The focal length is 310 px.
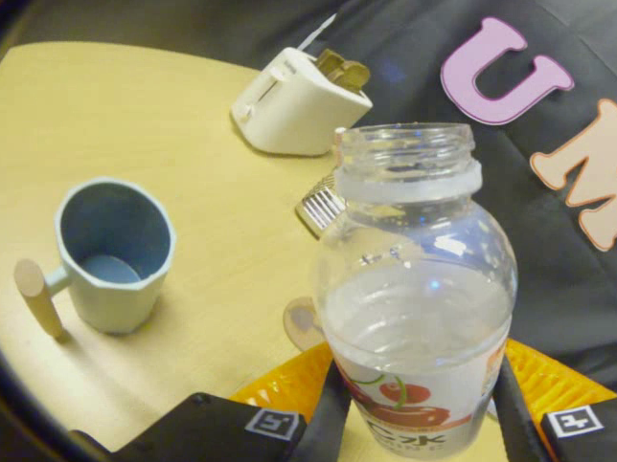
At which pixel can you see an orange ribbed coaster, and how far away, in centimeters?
(556, 385), 7.3 centimeters

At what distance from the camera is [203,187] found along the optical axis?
39.1cm

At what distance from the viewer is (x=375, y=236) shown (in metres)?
0.087

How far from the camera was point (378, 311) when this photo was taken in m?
0.085

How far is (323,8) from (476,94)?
58.9 centimetres

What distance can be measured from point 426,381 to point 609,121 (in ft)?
2.722

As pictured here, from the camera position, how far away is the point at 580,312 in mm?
572

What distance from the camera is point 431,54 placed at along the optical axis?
686 millimetres

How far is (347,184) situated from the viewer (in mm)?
86

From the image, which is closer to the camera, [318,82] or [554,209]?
[318,82]

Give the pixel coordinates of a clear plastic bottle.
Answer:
(413, 291)

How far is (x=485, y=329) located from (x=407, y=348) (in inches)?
0.93

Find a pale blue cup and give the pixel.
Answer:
(111, 253)

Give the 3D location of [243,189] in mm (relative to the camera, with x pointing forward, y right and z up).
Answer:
(444, -96, 64)

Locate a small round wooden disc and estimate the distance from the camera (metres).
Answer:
[302,322], 0.321 metres

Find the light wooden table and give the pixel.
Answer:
[125,108]

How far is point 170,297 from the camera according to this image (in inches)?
10.33

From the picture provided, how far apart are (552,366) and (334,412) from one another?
87mm

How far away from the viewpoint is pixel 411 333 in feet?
0.263

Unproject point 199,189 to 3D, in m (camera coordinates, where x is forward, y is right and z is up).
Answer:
(0.385, -0.143, 0.056)

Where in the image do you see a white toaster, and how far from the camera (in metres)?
(296, 105), 0.446 metres

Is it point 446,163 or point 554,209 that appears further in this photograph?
point 554,209

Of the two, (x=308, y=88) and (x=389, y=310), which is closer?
(x=389, y=310)
